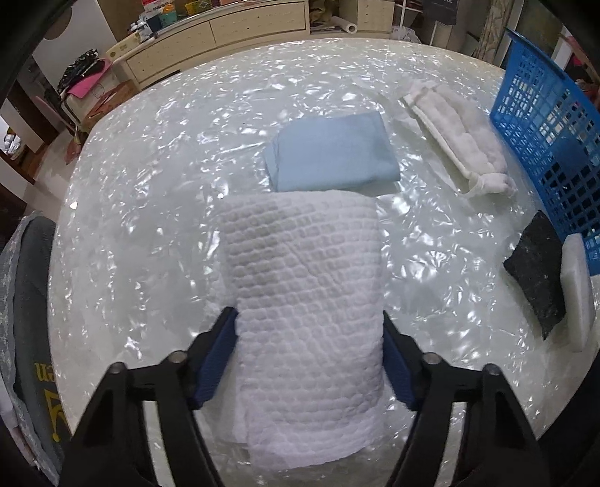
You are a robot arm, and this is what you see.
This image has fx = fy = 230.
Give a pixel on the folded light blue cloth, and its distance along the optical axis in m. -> 332,152, 0.16 metres
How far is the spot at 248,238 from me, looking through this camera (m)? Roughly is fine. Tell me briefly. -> Depth: 0.10 metres.
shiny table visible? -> yep
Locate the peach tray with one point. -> I'd need a view that shows the peach tray, and this one doesn't.
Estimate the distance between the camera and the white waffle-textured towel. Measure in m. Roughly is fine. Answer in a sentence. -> I'd say 0.10 metres.
